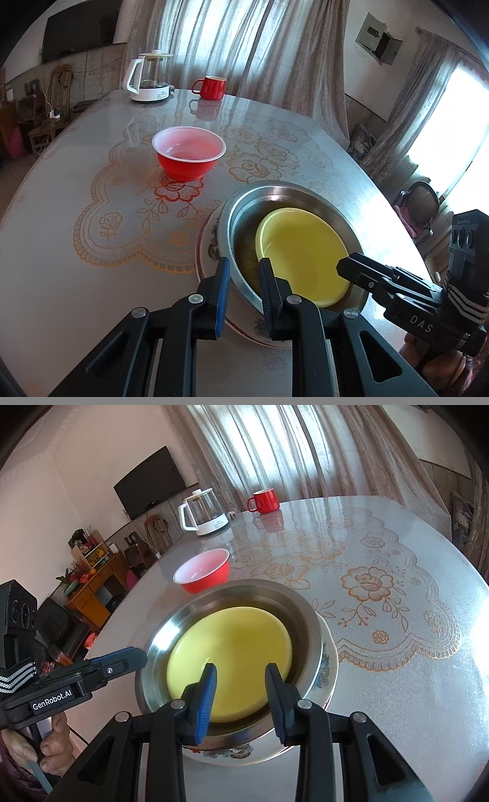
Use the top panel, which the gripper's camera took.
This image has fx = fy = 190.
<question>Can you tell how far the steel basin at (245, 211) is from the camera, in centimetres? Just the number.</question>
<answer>19.7</answer>
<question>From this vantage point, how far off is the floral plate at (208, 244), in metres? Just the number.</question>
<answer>0.178</answer>
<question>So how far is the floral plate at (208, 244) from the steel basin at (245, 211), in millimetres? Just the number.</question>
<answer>52</answer>
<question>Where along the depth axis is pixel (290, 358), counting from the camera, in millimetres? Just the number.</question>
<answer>155</answer>
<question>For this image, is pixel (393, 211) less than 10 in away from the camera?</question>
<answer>No.</answer>
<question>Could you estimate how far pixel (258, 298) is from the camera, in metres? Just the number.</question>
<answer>0.120</answer>
